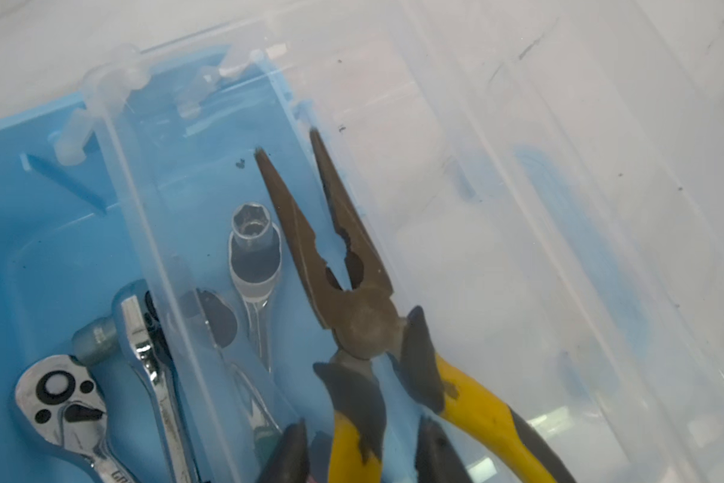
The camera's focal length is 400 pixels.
Left or right: which way must the jaws travel to line up with the pliers at column 439, row 379?
[A] left [B] right
Answer:
B
Could you estimate how far the pliers at column 439, row 379 is from the camera?
[A] 87.8 cm [B] 9.2 cm [C] 41.4 cm [D] 19.5 cm
Answer:
B
Homework: given the wrist camera view, must the robot's hand move up or down to point directly at the pliers at column 439, row 379?
[A] down [B] up
Answer:
B
